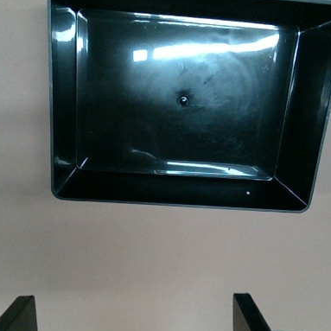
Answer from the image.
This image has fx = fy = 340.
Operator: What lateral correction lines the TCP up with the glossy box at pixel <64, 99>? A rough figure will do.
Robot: left by 4 inches
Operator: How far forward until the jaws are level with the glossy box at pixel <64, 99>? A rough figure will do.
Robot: 11 inches
